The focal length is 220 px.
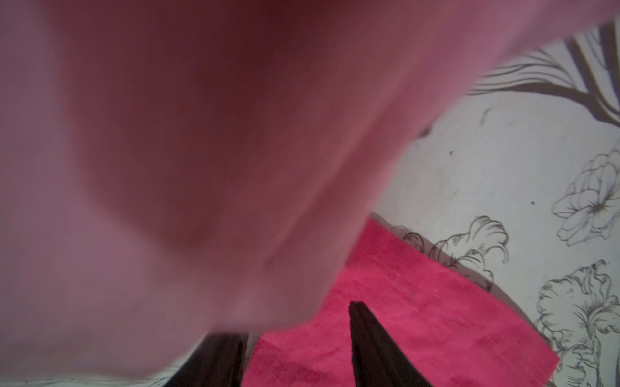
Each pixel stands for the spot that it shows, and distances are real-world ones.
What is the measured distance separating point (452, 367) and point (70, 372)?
0.699ft

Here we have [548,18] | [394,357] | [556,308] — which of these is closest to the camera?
[394,357]

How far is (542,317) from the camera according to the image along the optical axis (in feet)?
0.483

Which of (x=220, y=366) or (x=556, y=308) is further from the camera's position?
(x=556, y=308)

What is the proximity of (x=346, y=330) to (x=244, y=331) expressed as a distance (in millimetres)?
56

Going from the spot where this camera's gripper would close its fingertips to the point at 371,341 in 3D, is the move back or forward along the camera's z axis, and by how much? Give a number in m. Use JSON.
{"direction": "back", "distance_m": 0.026}

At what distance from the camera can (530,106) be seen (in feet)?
0.366

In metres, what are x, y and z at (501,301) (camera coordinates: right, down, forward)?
(0.127, 0.067, 0.138)

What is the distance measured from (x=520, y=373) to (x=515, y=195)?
0.119 m

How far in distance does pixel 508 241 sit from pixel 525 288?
1.51 inches

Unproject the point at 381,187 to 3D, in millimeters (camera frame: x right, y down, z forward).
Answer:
(40, -1, 109)

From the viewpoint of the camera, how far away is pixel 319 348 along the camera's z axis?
0.392 feet

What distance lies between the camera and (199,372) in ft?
0.193

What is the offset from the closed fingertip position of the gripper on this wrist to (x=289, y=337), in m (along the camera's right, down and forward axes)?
(-0.007, 0.025, 0.022)

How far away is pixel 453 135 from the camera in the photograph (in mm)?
109

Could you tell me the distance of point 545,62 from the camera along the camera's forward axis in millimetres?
107

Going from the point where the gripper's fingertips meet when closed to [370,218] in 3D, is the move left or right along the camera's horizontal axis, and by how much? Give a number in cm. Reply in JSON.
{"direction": "right", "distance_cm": 3.5}

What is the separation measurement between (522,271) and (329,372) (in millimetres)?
133

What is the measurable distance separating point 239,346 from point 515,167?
0.522 ft

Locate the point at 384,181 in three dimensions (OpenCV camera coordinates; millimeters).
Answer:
(41, -4, 109)

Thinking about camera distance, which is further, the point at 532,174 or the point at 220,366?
the point at 532,174

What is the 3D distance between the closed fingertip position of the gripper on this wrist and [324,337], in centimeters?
3.7

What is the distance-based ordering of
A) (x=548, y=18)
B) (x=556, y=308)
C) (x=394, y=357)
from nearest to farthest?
1. (x=394, y=357)
2. (x=548, y=18)
3. (x=556, y=308)

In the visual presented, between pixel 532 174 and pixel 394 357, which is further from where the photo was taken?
pixel 532 174

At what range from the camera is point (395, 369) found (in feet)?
0.194

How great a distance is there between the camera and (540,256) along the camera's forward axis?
13.5 cm

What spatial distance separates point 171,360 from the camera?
11.1 centimetres
